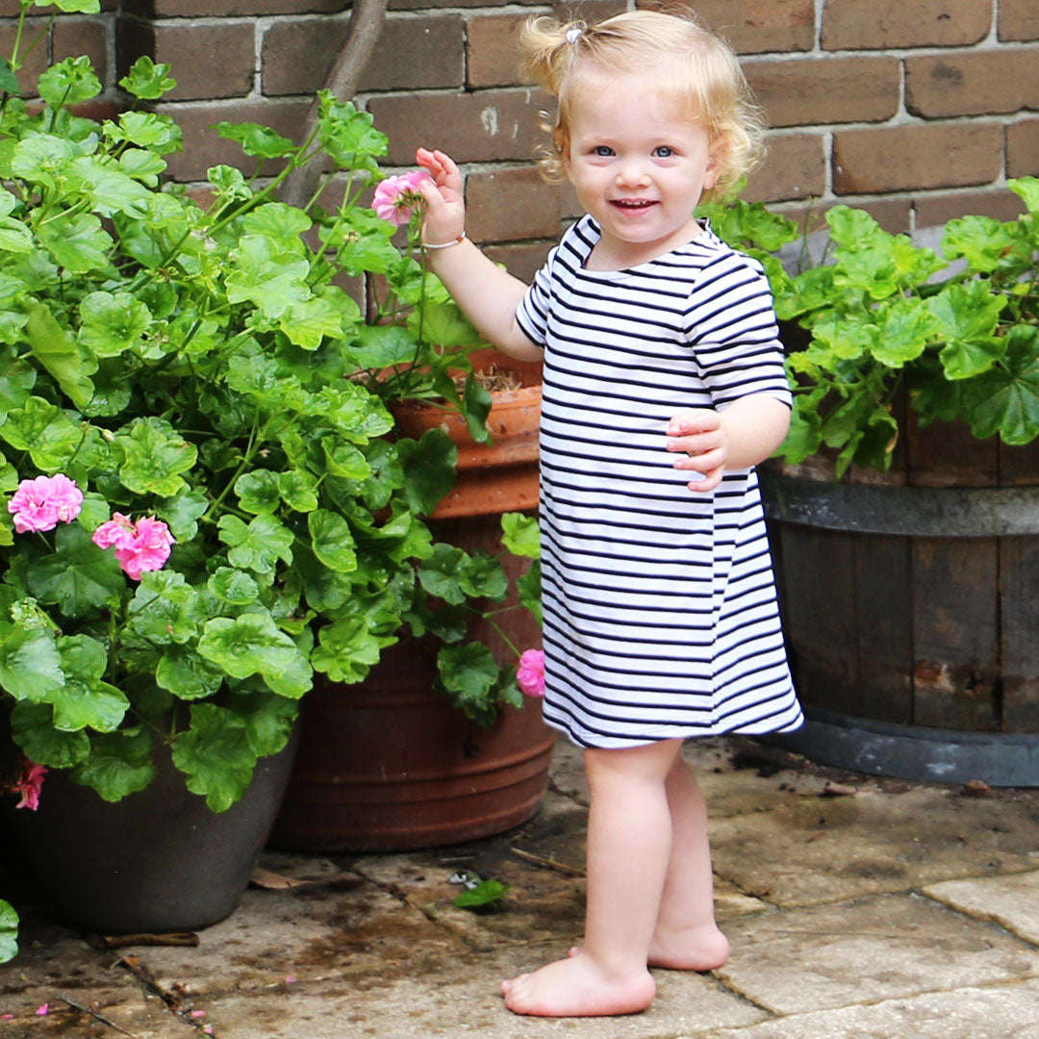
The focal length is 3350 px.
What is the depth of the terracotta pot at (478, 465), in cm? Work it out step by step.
Edges: (394, 416), (539, 416)
Real size ~ 19.2 cm
Size in the image = 539 - 394 = 145 px
Distance from the camera = focal length * real size / size in the image = 3350 * 19.2 / 145 = 443.6 cm
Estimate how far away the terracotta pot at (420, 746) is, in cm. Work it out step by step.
Edges: (297, 746), (554, 746)
Real size ~ 35.4 cm
Size in the image = 554 - 297 = 257 px
Distance from the camera = focal length * real size / size in the image = 3350 * 35.4 / 257 = 461.4 cm
